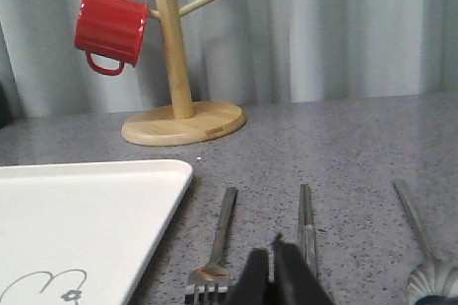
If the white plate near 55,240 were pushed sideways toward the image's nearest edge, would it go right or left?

Left.

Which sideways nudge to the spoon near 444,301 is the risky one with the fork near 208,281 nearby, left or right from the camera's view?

Left.

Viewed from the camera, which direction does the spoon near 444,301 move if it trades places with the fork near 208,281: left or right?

Left.

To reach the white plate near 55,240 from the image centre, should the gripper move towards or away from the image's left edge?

Towards.

